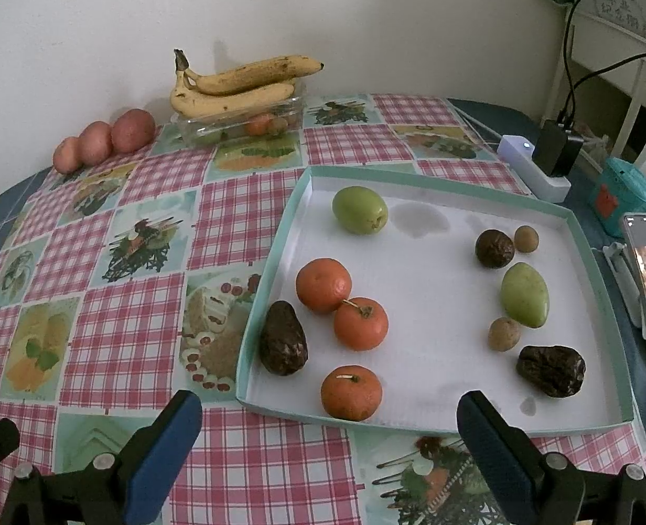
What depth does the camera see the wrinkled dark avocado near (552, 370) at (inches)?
7 in or so.

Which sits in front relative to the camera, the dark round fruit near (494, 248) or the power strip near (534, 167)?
The dark round fruit is closest.

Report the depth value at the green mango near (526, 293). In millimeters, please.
Depth: 204 mm.

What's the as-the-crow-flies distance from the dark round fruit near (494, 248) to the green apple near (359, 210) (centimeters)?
roughly 12 cm

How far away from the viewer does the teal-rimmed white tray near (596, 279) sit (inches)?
Close to 9 in.

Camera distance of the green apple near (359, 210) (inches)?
I'd say 10 in.

